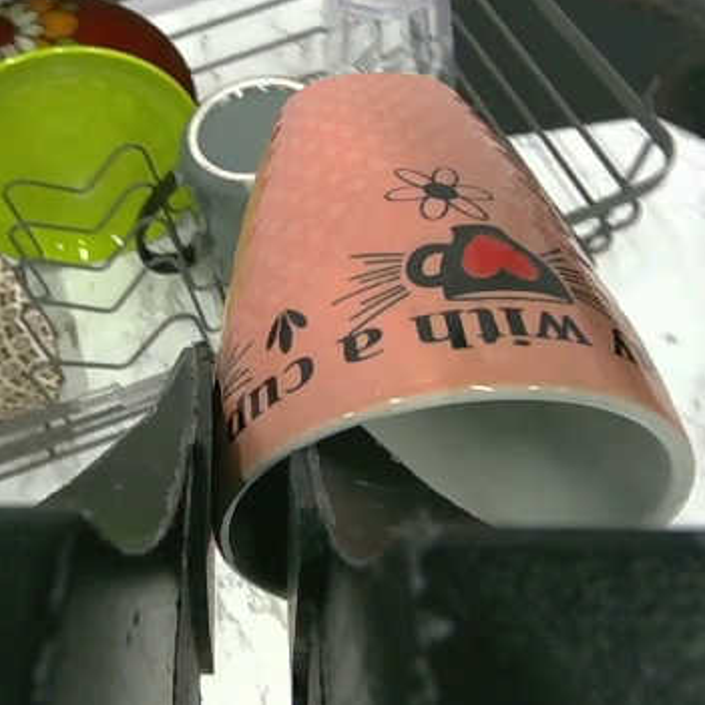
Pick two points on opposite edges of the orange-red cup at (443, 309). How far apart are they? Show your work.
True size ≈ 5.5 cm
Edges: (222, 348), (600, 282)
Size in pixels = √((600 - 222)² + (348 - 282)²) = 384 px
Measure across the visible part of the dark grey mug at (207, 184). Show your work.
True size ≈ 11.3 cm
Edges: (174, 272), (247, 81)
Size in pixels = √((247 - 174)² + (272 - 81)²) = 204 px
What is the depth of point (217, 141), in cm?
38.4
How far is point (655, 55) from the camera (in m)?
0.521
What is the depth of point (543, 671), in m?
0.031
